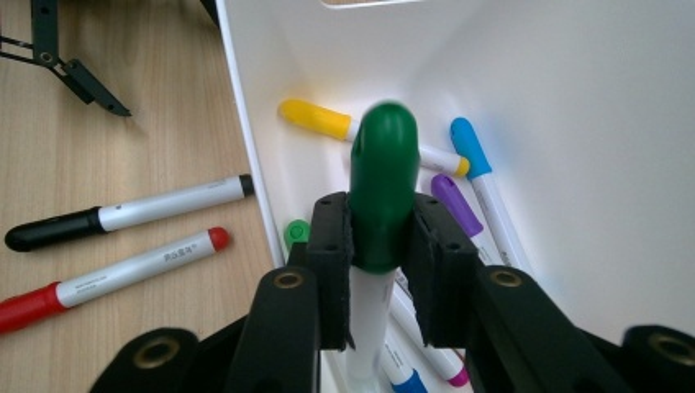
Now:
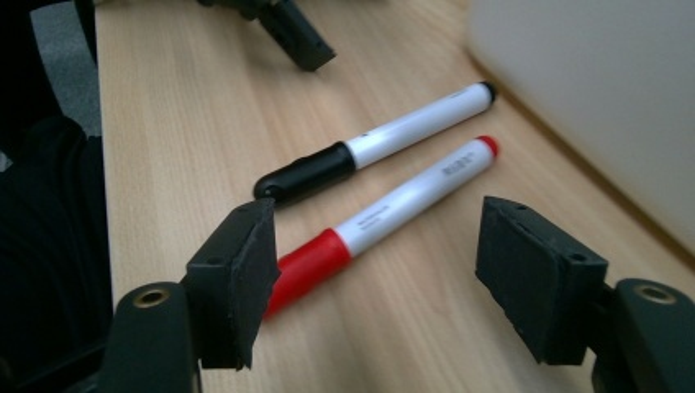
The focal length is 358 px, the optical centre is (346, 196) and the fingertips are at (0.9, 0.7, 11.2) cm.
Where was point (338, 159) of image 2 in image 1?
[85, 224]
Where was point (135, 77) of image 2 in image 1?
out of view
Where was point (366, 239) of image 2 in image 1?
[80, 298]
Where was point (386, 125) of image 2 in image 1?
[141, 200]
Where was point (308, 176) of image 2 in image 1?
[53, 233]
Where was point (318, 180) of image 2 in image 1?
[68, 236]
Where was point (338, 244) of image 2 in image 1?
[51, 300]
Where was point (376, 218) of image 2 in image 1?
[92, 284]
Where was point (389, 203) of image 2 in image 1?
[107, 275]
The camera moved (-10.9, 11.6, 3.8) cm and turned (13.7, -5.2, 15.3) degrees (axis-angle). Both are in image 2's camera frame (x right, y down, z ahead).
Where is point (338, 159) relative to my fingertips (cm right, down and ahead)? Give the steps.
Same point in image 1: (85, 224)
Lens distortion: small
Without the rotation = (85, 224) rotated by (-13.7, 5.2, -15.3) degrees = (143, 374)
Disparity in y = 374 - 159 = 215 px
Pixels from centre = 374 - 196 = 178 px
Depth = (focal length * move down - pixels from centre * move ahead) / disparity = (358 * 11.6 - 178 * 3.8) / 215 = (4152.8 - 676.4) / 215 = 3476.4 / 215 = 16.2 cm
Right of the camera = (x - centre x) * depth / focal length = (338 - 346) * 16.2 / 358 = -0.4 cm
Down from the camera = (y - centre y) * depth / focal length = (159 - 196) * 16.2 / 358 = -1.7 cm
From the fingertips = (right, down, depth) - fingertips = (-0.4, -1.7, 16.2) - (0.9, 0.7, 11.2) = (-1.3, -2.4, 5.0) cm
Between the fingers? no
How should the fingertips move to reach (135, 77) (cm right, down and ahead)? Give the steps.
Same point in image 1: out of view, so can't triangulate
Depth ~ 21.1 cm
Right of the camera ~ -12.6 cm
Down from the camera ~ -7.1 cm
From the fingertips = (right, down, depth) - fingertips = (-12.6, -7.1, 21.1) - (0.9, 0.7, 11.2) = (-13.5, -7.8, 9.9) cm
Between the fingers? no
